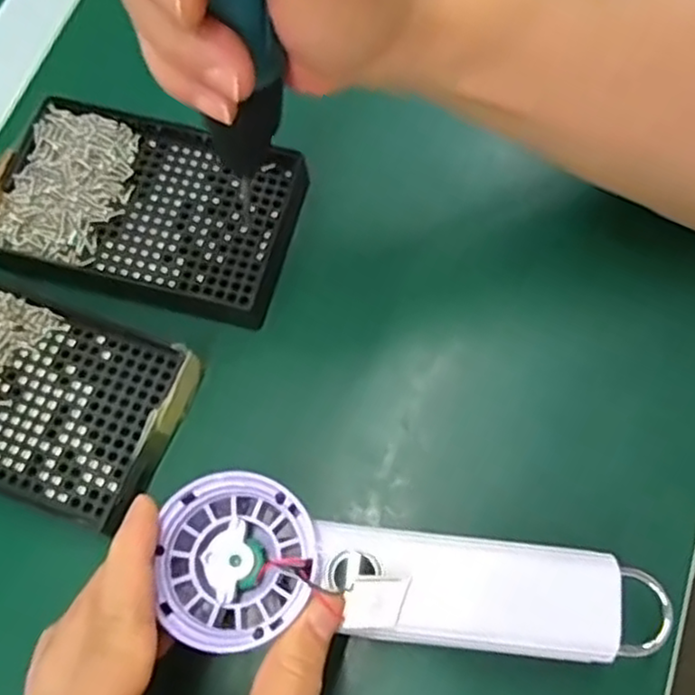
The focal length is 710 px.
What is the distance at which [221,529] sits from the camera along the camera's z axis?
0.264 meters

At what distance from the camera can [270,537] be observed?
26.2 centimetres

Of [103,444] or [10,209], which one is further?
[10,209]

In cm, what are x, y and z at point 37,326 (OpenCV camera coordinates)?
(-14.2, -0.8, 33.4)

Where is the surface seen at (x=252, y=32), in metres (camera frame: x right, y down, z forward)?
(-0.028, -0.094, 0.223)

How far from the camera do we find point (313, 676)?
0.755 feet

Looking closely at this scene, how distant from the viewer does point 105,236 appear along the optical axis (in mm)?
352

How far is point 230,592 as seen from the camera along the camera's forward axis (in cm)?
25.6

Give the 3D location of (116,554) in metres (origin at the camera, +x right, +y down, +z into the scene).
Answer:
(-0.080, 0.073, 0.245)

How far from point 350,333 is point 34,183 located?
175 mm

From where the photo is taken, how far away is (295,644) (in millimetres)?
235

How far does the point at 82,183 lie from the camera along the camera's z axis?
35.7 cm

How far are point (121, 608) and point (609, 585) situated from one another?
0.175 m

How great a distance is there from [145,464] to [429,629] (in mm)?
141

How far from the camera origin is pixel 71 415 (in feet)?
1.052

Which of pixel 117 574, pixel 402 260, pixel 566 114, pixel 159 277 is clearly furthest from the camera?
pixel 402 260

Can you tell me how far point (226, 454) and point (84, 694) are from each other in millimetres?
181

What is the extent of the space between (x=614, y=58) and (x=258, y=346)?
0.736ft

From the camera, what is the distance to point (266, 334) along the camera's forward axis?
0.394 m

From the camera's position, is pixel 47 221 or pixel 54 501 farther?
pixel 47 221

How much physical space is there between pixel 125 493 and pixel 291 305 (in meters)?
0.143

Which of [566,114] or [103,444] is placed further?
[103,444]

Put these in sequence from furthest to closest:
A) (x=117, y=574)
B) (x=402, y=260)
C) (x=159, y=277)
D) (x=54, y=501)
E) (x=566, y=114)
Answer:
(x=402, y=260), (x=159, y=277), (x=54, y=501), (x=566, y=114), (x=117, y=574)
